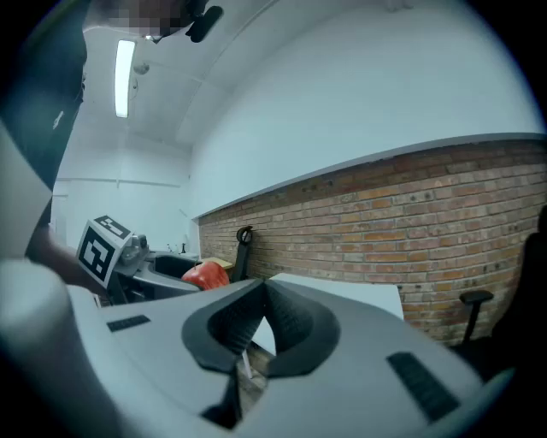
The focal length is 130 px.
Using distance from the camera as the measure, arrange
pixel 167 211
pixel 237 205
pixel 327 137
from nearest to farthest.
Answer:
1. pixel 327 137
2. pixel 237 205
3. pixel 167 211

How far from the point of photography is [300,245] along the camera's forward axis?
2.927 ft

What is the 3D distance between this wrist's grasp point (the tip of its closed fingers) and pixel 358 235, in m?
0.734

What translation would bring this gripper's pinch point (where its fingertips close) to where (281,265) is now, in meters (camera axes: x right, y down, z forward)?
(0.070, 0.328, 0.881)

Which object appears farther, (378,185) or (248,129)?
(248,129)

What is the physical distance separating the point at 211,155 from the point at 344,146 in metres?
1.671

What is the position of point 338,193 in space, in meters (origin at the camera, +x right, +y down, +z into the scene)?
(0.392, -0.145, 0.735)

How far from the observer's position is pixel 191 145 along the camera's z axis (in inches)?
91.06

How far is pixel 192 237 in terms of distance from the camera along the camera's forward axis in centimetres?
209.2

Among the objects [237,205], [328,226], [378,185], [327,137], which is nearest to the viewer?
[378,185]

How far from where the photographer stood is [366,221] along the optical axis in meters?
0.629

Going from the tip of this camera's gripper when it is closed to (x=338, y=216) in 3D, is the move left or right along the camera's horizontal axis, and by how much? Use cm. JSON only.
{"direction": "right", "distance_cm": 39.9}

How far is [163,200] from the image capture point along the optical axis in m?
1.850

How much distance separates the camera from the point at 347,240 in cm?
69.2

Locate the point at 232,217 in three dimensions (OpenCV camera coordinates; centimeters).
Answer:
(-46.4, 0.2, 143.3)

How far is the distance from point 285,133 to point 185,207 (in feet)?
7.202

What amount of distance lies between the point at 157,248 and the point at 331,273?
2434mm

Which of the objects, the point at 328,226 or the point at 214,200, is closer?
the point at 328,226

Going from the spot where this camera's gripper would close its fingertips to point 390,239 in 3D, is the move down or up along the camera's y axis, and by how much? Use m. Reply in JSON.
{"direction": "down", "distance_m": 0.065}

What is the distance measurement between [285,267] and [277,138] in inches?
38.45

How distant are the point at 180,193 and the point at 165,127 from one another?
4.213 feet

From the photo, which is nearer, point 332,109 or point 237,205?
point 332,109

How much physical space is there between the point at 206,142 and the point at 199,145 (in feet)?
1.232

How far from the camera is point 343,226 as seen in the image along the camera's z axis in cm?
71.3

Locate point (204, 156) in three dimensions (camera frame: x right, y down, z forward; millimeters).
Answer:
(-1075, -945, 1773)

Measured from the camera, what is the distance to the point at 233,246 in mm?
1409

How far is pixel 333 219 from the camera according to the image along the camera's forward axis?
2.461 ft
